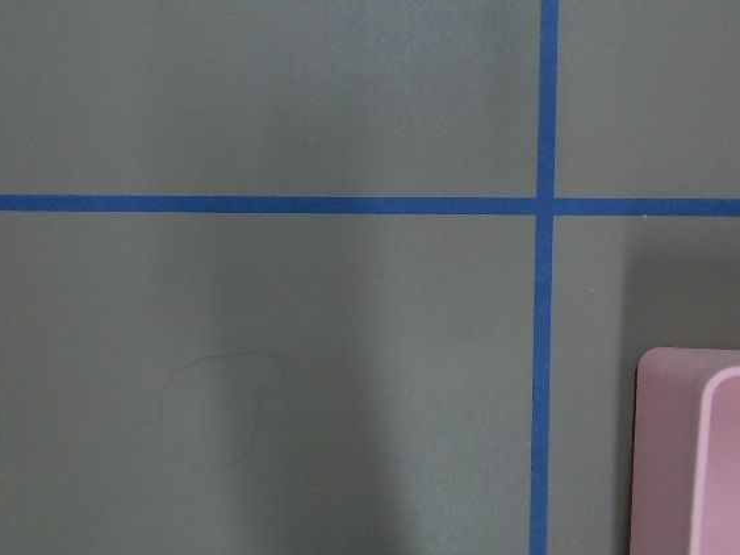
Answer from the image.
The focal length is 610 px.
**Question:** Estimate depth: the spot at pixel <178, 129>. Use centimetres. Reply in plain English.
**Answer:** Estimated at 36.7 centimeters.

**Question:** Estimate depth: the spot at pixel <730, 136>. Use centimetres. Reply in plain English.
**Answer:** Estimated at 34.2 centimeters.

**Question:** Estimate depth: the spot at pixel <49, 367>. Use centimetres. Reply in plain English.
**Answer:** Estimated at 38.2 centimeters.

